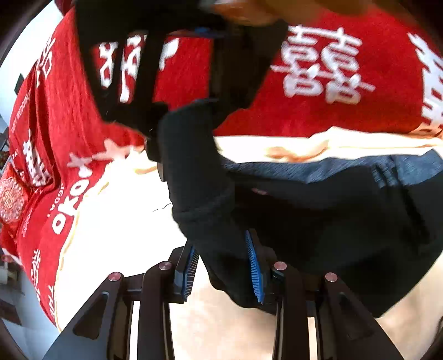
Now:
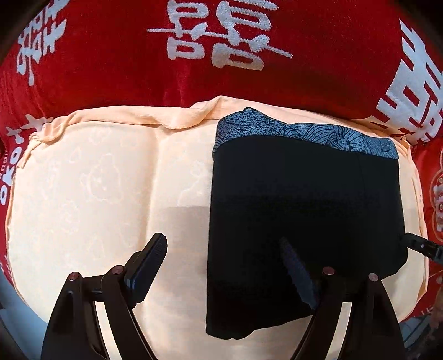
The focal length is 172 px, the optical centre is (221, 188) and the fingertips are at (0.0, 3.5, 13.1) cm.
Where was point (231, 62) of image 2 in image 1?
[339, 98]
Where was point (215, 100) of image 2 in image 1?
[331, 132]
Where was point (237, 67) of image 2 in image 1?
[342, 102]
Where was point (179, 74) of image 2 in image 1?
[298, 109]
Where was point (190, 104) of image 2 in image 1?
[308, 135]
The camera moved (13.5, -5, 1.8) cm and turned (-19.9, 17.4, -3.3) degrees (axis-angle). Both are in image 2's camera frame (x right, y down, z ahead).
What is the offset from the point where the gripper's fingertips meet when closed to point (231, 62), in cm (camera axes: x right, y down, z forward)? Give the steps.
Match in image 1: (339, 98)
Lens distortion: too large to triangulate
Estimated depth ≈ 18.2 cm
Right of the camera ≈ 1.3 cm
Down from the camera ≈ -16.6 cm
From the fingertips = (right, down, depth) − fingertips = (1.3, -16.6, 18.2) − (0.0, 3.5, 13.1) = (1.3, -20.1, 5.1) cm
Would the fingertips close on that exact spot? no
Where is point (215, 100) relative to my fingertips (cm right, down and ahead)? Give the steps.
Match in image 1: (331, 132)
Lens distortion: too large to triangulate
Estimated depth ≈ 23.8 cm
Right of the camera ≈ -0.9 cm
Down from the camera ≈ -13.3 cm
From the fingertips = (right, down, depth) − fingertips = (-0.9, -13.3, 23.8) − (0.0, 3.5, 13.1) = (-0.9, -16.8, 10.7) cm
Would the fingertips close on that exact spot? no
